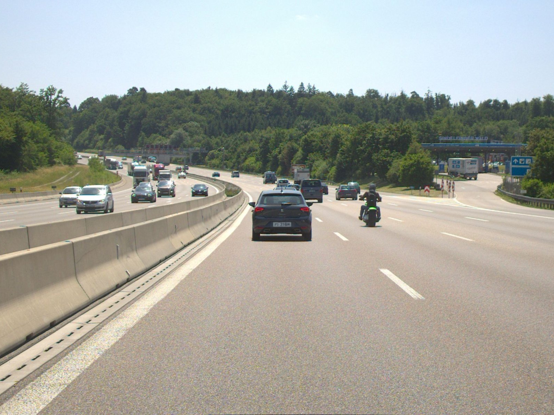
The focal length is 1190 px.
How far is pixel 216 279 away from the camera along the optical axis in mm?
20666

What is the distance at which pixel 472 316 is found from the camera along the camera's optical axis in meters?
14.6

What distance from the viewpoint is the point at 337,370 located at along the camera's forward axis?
10258mm

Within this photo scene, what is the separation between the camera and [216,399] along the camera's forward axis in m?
8.90

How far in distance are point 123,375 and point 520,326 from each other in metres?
5.52

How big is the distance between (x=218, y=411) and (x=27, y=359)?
124 inches

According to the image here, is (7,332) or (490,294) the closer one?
(7,332)

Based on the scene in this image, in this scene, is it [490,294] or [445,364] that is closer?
[445,364]

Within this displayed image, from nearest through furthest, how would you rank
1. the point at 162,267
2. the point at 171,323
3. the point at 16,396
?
the point at 16,396 < the point at 171,323 < the point at 162,267

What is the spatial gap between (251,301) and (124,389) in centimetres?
749

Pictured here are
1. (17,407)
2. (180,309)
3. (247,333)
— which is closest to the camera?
(17,407)

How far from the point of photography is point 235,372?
10.1 m

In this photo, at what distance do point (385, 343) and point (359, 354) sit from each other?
84cm

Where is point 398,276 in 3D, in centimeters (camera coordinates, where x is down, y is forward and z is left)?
(124, 2150, -220)

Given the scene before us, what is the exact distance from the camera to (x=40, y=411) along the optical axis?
329 inches

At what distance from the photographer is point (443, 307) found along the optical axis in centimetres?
1583

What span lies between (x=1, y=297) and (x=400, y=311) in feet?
20.3

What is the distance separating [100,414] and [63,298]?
547 cm

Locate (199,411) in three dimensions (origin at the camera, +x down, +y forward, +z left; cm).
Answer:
(143, 837, 55)

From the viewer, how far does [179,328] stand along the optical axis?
13.4 metres

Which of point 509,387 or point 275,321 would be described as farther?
point 275,321

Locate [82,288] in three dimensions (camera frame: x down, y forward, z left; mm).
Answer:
(1008, 14776, 2414)

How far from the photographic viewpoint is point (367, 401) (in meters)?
8.71
